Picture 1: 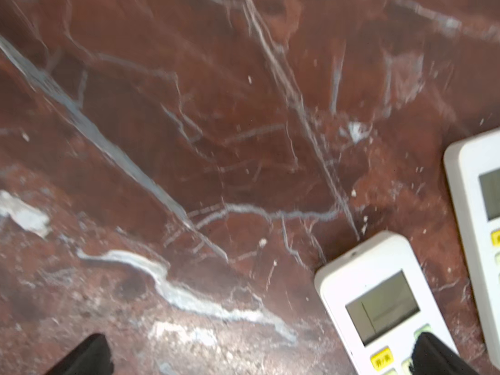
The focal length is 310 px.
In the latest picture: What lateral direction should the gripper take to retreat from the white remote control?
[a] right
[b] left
[b]

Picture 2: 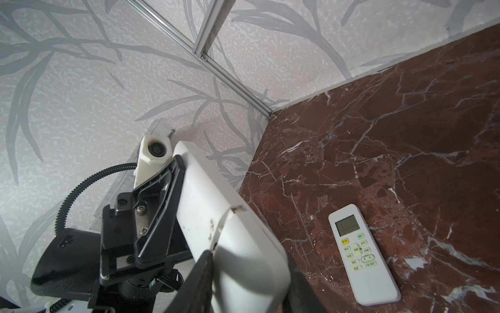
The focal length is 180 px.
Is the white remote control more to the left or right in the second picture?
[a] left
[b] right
[b]

